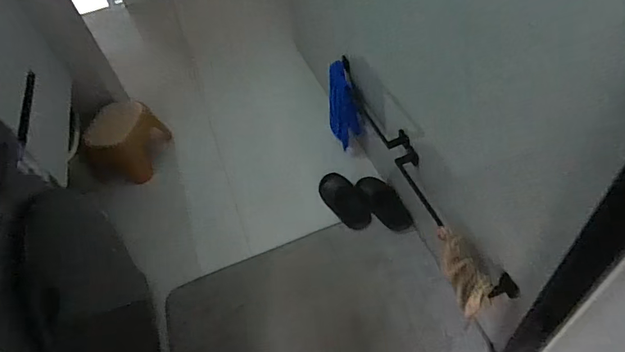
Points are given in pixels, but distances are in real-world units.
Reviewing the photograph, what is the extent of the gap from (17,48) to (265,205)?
0.95 meters

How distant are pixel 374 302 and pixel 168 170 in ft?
3.32

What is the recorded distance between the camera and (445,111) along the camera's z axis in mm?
1062

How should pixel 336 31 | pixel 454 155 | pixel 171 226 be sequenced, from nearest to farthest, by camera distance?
1. pixel 454 155
2. pixel 336 31
3. pixel 171 226

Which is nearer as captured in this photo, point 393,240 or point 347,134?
point 393,240

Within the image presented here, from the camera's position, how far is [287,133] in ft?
5.91

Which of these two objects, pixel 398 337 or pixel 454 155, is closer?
pixel 454 155

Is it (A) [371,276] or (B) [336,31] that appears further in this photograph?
(B) [336,31]

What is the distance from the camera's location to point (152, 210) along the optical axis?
5.656ft

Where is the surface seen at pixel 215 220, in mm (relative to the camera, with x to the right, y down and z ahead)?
(-357, 164, 1553)

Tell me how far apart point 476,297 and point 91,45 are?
1643 mm

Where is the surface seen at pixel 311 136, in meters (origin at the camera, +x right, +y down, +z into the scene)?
(-0.006, -0.164, 1.749)

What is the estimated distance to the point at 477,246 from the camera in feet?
3.39

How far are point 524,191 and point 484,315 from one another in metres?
0.49

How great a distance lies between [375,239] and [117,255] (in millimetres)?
763

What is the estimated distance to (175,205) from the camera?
1.74m

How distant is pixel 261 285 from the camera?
4.316 ft

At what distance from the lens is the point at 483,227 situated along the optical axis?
3.306 ft

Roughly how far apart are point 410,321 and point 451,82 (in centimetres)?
67.4

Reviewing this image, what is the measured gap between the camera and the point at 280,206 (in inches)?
61.44

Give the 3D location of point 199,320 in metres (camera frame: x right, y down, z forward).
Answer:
(-0.355, 0.453, 1.321)

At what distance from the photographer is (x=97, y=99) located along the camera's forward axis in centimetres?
164.3

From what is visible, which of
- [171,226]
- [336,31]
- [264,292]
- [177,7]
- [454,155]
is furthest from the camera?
[177,7]
